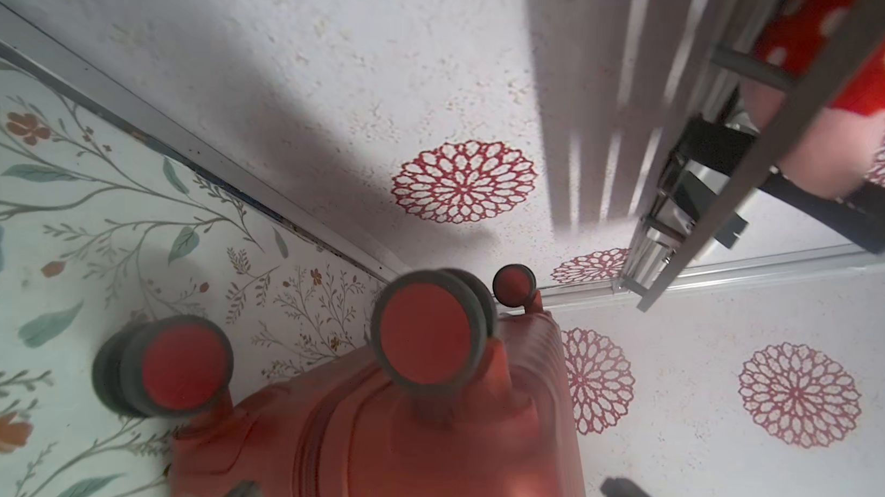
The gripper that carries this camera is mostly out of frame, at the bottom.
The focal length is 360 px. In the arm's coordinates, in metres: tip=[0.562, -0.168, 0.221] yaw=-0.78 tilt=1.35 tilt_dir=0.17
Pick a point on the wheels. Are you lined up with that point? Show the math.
Wheels: pixel (424, 334)
Going straight down, the gripper lands at: (8, 488)
Offset right in the image ≈ 0.035 m
Offset up in the image ≈ 0.056 m
Image right, in the arm's axes = (cos(yaw), sin(yaw)) = (cos(-0.78), sin(-0.78)) = (0.711, -0.703)
Image up, in the arm's axes = (-sin(yaw), cos(yaw)) = (0.703, 0.711)
Move = offset right × image right + offset up × image up = 0.035 × (0.711, -0.703) + 0.056 × (0.703, 0.711) = (0.064, 0.015) m
Target = tip + move = (0.562, -0.168) + (0.064, 0.015) = (0.626, -0.153) m
Length of the move = √(0.064² + 0.015²) = 0.066 m
Lined up (within 0.02 m)? 0.066 ≥ 0.02, so no
